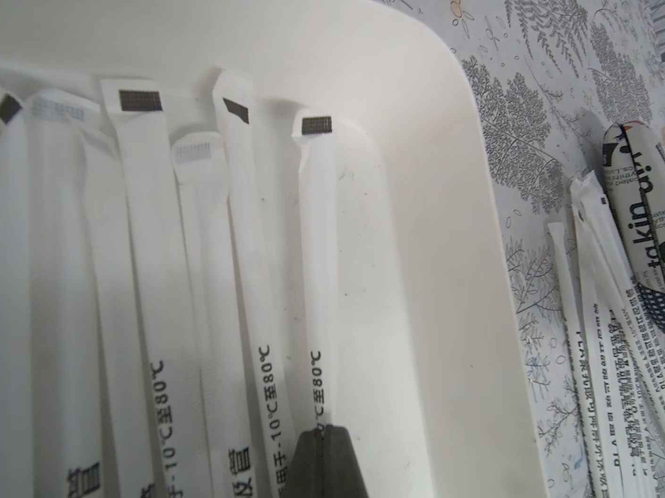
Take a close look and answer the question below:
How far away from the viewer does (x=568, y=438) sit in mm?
183

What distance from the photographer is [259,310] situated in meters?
0.092

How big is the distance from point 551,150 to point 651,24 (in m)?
0.411

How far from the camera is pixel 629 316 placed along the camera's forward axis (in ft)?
0.773

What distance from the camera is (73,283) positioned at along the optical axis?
7.1 cm

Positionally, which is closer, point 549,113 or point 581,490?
point 581,490

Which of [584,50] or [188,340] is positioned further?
[584,50]

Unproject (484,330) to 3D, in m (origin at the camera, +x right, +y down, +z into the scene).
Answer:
(0.052, 0.026, 0.112)

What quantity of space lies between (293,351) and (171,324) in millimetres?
37

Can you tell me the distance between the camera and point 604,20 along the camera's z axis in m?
0.339

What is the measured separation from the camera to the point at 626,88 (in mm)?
346

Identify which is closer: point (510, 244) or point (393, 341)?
point (393, 341)

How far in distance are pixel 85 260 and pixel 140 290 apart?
0.014 metres

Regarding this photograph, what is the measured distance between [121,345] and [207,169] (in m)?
0.049

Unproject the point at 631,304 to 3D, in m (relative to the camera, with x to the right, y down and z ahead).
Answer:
(0.212, 0.037, 0.236)

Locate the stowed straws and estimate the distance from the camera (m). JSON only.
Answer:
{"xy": [149, 222], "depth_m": 0.081}

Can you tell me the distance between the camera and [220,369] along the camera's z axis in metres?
0.083

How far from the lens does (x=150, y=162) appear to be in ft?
0.276
